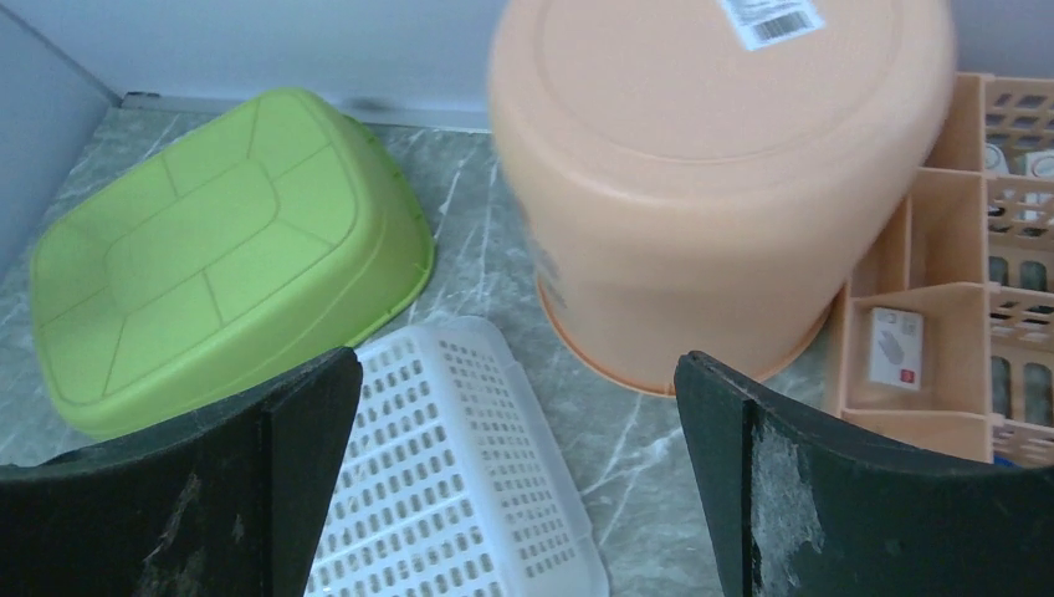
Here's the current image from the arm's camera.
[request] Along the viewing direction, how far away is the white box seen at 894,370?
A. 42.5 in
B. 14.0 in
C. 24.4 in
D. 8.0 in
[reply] B. 14.0 in
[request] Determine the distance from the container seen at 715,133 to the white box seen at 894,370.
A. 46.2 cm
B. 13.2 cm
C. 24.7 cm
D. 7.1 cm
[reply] C. 24.7 cm
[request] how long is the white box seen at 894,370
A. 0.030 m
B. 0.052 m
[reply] B. 0.052 m
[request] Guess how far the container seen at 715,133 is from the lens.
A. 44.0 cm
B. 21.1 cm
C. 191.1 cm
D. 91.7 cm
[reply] B. 21.1 cm
